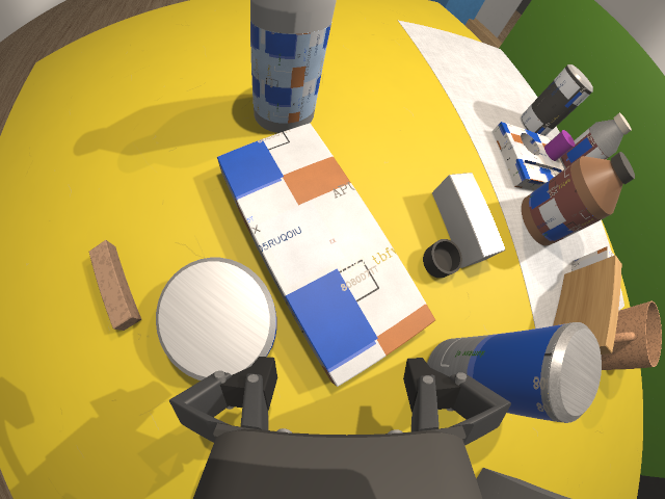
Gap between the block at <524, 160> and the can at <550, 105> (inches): 0.5 inches
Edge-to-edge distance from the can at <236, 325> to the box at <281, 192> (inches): 0.3 inches
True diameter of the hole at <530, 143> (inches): 1.5 inches
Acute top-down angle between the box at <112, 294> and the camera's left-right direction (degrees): 57°
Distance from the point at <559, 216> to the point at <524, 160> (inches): 3.7 inches
